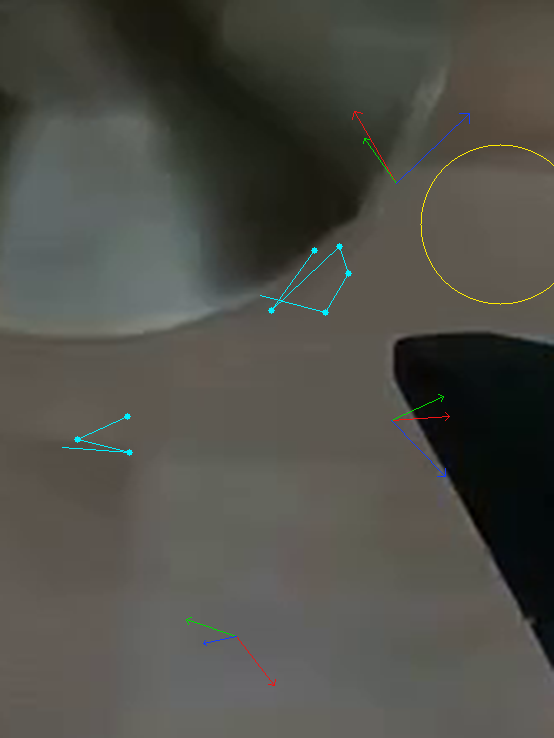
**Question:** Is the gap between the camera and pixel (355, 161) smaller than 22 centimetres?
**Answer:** yes

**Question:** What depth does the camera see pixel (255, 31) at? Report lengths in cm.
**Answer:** approx. 14.8 centimetres

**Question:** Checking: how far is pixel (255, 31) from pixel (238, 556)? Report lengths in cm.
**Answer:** approx. 7.2 centimetres

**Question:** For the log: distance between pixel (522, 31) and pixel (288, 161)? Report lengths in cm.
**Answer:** approx. 3.8 centimetres

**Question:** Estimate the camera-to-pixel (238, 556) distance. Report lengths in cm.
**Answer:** approx. 15.6 centimetres

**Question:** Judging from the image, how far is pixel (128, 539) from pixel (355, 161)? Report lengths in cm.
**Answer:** approx. 6.0 centimetres

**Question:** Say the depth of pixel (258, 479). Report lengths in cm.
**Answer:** approx. 15.5 centimetres

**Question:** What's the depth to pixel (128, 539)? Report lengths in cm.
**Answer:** approx. 15.6 centimetres

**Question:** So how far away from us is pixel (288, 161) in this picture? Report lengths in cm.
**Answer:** approx. 15.0 centimetres

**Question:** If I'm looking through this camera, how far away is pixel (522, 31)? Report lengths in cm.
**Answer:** approx. 14.8 centimetres

